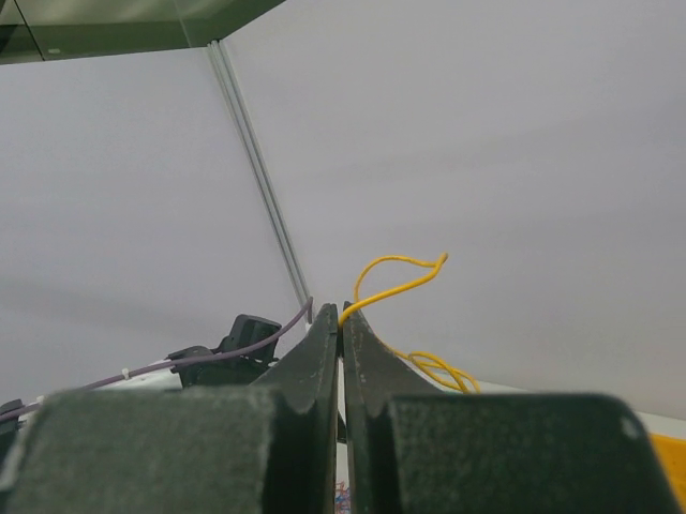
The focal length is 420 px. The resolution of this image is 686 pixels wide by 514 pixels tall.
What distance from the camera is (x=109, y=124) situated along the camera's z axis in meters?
0.86

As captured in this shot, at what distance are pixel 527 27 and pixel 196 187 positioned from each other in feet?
2.51

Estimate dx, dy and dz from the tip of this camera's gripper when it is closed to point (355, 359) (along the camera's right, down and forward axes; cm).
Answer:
(0.4, 0.4, -5.5)

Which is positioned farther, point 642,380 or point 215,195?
point 215,195

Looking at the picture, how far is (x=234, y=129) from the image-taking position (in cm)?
108.9

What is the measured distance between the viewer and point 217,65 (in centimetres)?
104.8

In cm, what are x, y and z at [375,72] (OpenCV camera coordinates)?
(6.2, -38.0, 83.0)

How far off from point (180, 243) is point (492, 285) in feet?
2.33

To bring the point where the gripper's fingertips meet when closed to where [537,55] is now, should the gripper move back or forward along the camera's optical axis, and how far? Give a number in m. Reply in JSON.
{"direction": "forward", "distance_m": 0.505}

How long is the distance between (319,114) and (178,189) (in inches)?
14.70

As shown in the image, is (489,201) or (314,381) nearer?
(314,381)

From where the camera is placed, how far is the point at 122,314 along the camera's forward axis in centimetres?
88.6

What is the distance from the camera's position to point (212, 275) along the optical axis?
1.05 metres

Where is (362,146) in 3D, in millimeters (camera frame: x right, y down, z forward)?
(41, -257, 920)

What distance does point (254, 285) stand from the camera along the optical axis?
1.14m

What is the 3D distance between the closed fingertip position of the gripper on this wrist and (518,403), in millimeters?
118

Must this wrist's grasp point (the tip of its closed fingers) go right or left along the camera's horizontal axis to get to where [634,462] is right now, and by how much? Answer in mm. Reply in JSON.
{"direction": "right", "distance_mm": 22}

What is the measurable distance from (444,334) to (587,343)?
0.31 metres

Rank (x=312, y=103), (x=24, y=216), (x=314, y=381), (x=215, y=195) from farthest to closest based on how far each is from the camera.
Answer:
(x=215, y=195)
(x=312, y=103)
(x=24, y=216)
(x=314, y=381)

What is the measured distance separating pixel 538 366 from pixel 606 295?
225 millimetres

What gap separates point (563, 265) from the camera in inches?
30.07

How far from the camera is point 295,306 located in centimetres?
126.8

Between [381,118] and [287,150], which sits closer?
[381,118]

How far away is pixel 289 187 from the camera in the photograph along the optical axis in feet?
3.64

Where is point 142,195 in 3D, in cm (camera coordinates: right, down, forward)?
(-44.5, -14.8, 91.4)

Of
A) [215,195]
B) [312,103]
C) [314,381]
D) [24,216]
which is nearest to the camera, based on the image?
[314,381]

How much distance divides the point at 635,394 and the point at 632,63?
1.918 ft
